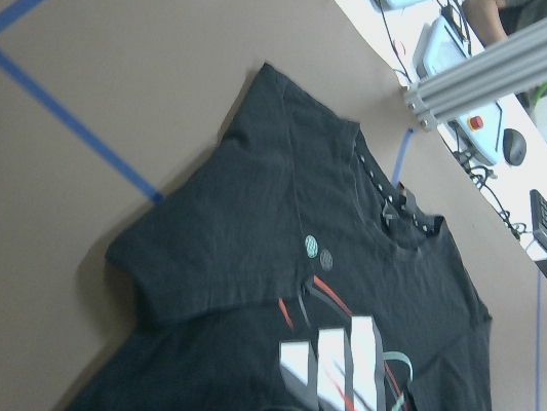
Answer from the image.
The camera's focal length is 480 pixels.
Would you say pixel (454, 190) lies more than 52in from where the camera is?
no
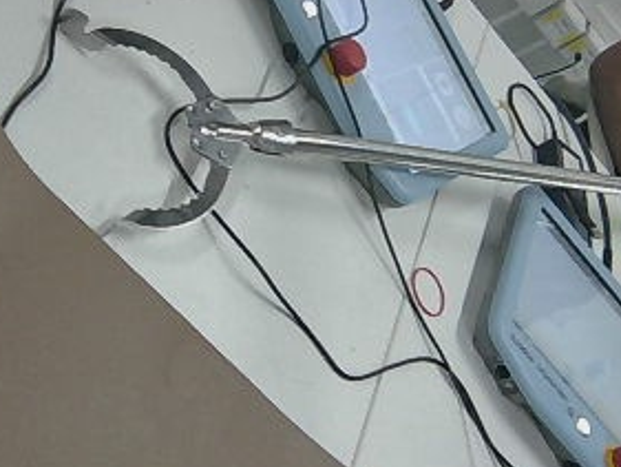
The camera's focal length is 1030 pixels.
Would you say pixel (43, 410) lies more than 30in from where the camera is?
no
